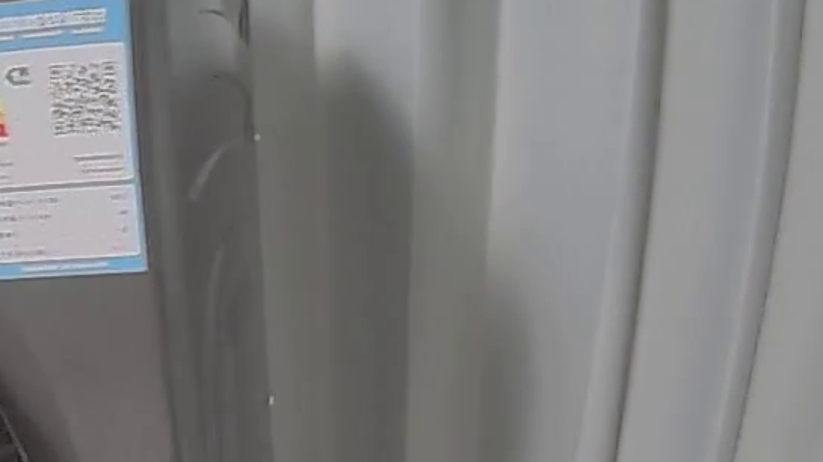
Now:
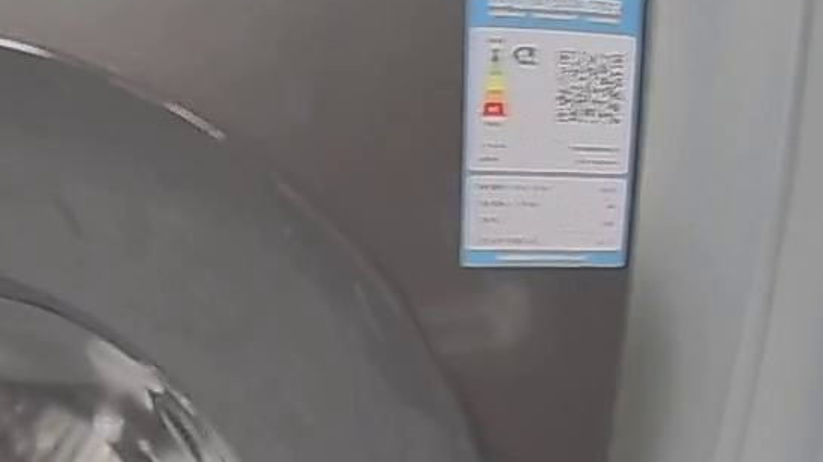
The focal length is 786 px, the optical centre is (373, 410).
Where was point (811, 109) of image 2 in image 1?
[672, 97]
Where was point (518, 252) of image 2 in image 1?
[41, 263]
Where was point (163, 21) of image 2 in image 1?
out of view
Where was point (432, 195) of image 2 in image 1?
out of view
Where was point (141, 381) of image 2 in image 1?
out of view
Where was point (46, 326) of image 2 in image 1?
out of view
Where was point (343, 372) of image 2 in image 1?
out of view
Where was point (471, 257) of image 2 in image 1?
out of view
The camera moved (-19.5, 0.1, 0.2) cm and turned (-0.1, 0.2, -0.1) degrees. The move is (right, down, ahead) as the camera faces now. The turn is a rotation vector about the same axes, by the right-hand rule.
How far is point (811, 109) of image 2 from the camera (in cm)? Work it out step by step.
Match in image 1: (672, 97)
Lens distortion: too large to triangulate
Estimated depth ~ 88.1 cm
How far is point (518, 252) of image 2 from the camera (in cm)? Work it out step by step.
Match in image 1: (41, 263)
Lens distortion: too large to triangulate
Estimated depth ~ 30.5 cm
